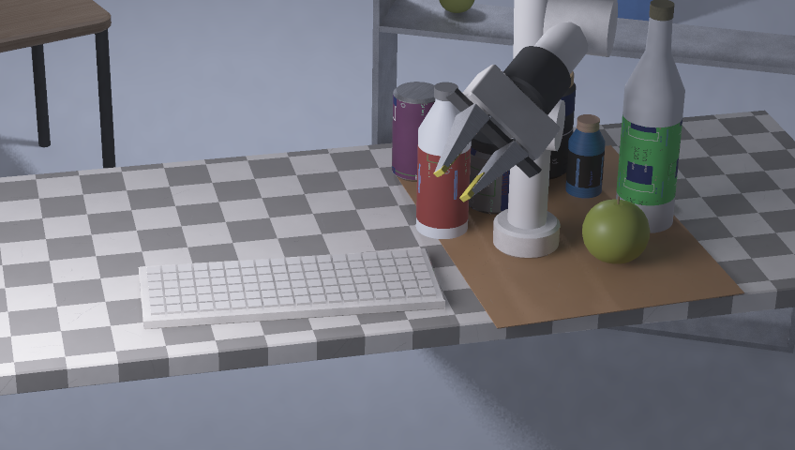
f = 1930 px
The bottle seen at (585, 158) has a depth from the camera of 2.5 m.
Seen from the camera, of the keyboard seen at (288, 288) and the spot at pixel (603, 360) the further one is the spot at pixel (603, 360).
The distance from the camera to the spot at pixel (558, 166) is 2.6 m.
